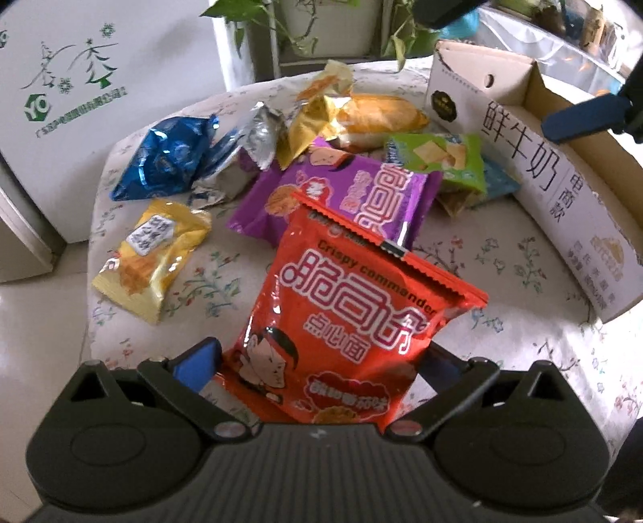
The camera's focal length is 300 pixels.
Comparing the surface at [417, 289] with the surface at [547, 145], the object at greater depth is the surface at [547, 145].
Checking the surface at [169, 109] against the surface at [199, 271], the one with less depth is the surface at [199, 271].
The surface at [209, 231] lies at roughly 20 cm from the camera.
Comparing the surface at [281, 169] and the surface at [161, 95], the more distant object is the surface at [161, 95].
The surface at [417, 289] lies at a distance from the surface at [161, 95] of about 43 cm.
